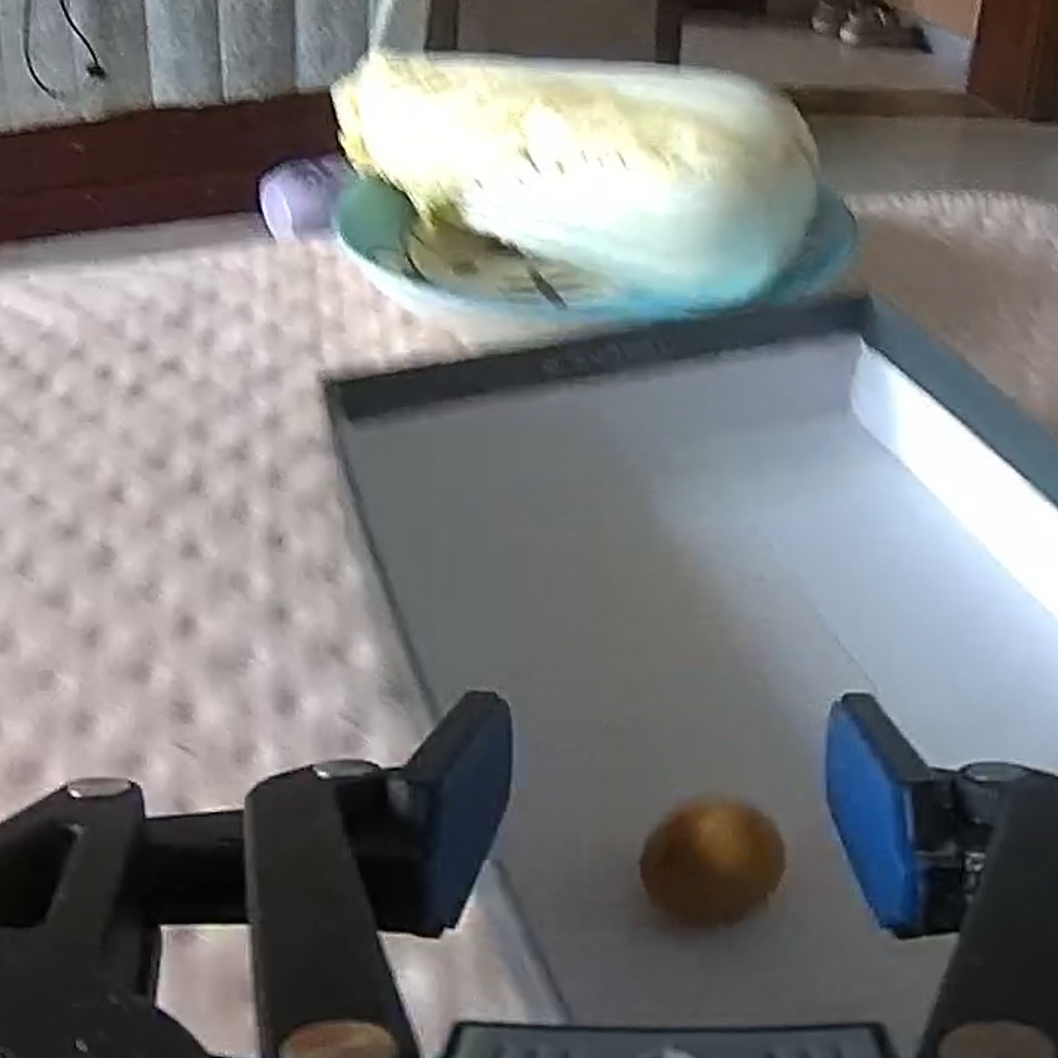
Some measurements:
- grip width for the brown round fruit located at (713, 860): 28mm
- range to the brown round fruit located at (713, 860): 194mm
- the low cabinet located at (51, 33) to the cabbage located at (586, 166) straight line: 1415mm
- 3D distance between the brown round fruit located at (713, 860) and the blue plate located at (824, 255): 269mm
